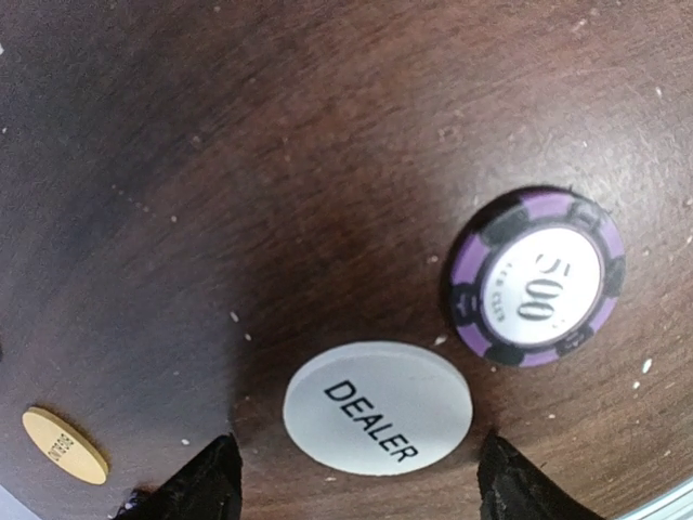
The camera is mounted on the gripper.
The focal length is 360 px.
From the camera, how far is point x=236, y=473?
0.091m.
Depth reading at point x=297, y=482?
0.106m.
Which one is closer up, point x=122, y=480 or point x=165, y=200?
Point x=165, y=200.
i need the depth for point x=353, y=303
0.074m.
Distance of point x=361, y=156 from the lens?
0.061m.
How far does the camera sit from point x=545, y=346?
0.073m.
If you stretched a string from point x=122, y=480 straight to point x=361, y=156, how long would it be?
0.167m.
